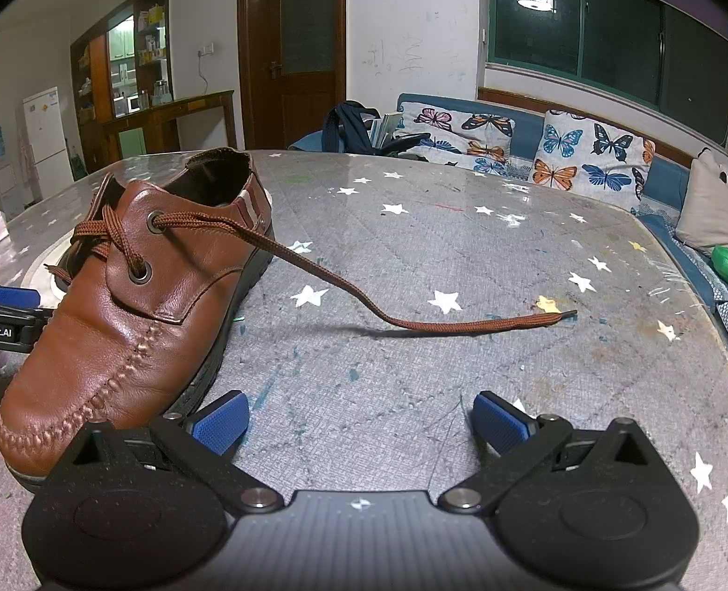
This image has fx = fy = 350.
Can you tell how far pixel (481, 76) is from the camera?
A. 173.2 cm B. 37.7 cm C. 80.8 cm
A. 173.2 cm
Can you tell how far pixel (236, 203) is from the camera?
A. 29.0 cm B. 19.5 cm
B. 19.5 cm
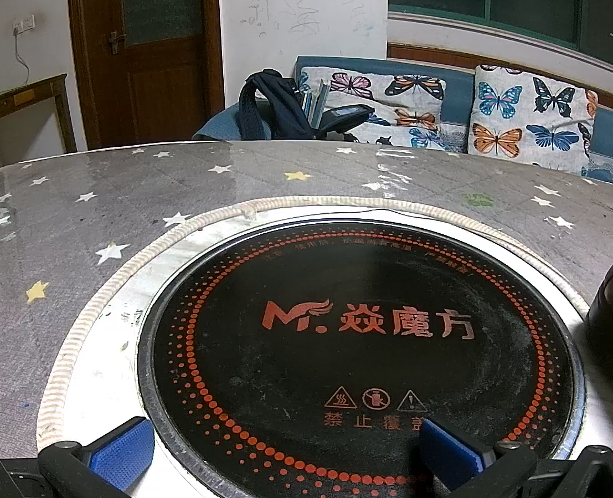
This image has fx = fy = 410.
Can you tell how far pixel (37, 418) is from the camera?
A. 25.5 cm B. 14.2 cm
B. 14.2 cm
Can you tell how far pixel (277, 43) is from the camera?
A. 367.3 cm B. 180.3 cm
B. 180.3 cm
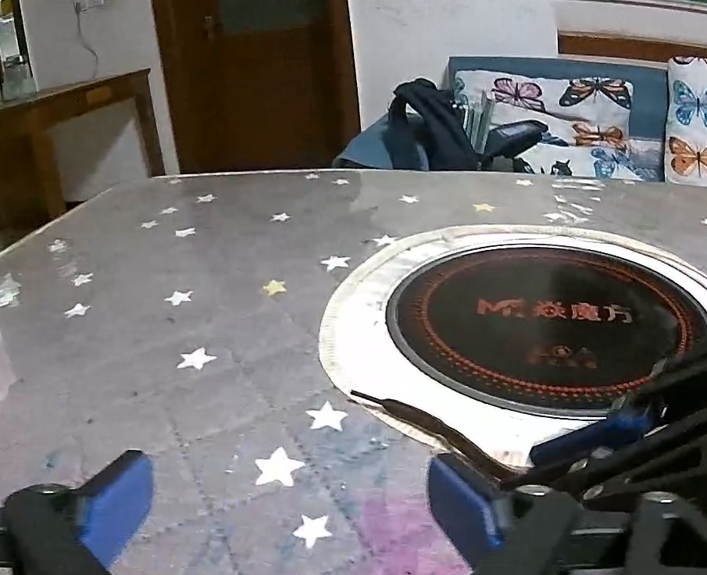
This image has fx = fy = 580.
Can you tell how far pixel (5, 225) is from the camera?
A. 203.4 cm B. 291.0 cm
B. 291.0 cm
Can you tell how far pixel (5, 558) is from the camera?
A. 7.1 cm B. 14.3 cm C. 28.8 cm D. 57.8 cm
A. 7.1 cm
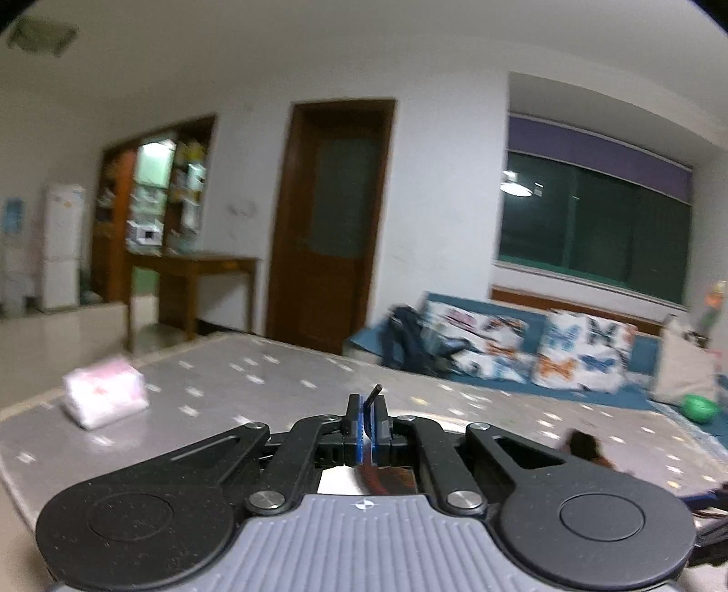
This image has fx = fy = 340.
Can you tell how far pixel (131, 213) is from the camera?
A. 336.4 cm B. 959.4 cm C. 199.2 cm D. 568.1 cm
A. 336.4 cm
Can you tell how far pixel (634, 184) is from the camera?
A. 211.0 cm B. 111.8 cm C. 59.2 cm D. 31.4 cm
A. 211.0 cm
